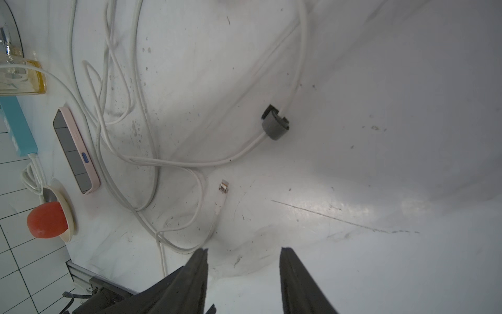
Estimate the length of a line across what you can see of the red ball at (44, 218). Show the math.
Real span ≈ 7.8 cm
Edge pixels: (40, 205), (52, 237)
Span in pixels = √((52 - 40)² + (237 - 205)²) = 34 px
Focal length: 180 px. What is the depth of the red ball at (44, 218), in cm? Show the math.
Distance = focal length · real span / span in pixels = 180 · 7.8 / 34 = 41.3 cm
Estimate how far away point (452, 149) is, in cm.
9.7
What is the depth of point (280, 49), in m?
0.128
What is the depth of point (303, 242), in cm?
15.3
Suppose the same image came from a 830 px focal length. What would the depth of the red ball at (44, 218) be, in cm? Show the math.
Distance = focal length · real span / span in pixels = 830 · 7.8 / 34 = 190.4 cm
